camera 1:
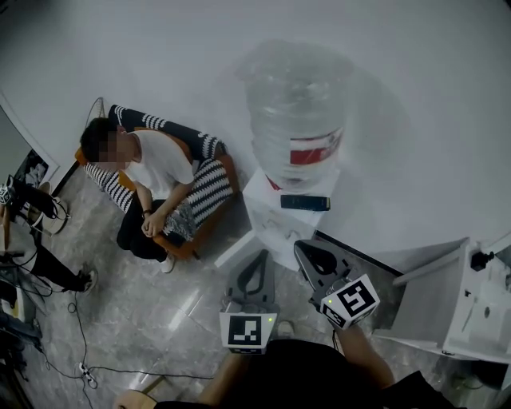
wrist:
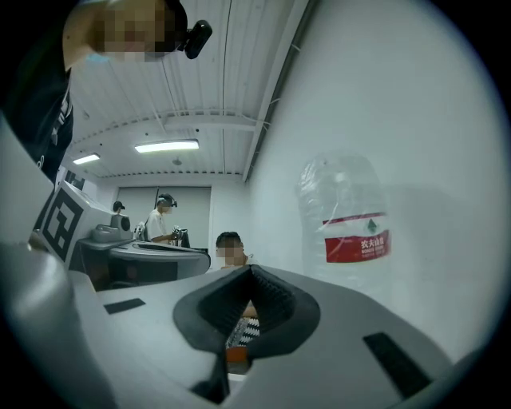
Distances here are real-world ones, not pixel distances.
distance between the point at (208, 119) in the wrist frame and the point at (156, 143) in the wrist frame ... 1.1 m
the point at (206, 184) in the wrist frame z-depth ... 3.4 m
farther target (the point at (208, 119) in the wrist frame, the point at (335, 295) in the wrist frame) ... The point at (208, 119) in the wrist frame
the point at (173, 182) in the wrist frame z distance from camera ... 3.3 m
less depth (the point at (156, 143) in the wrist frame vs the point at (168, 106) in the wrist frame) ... The point at (168, 106) in the wrist frame
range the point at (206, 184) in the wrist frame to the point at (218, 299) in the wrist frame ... 3.7 m
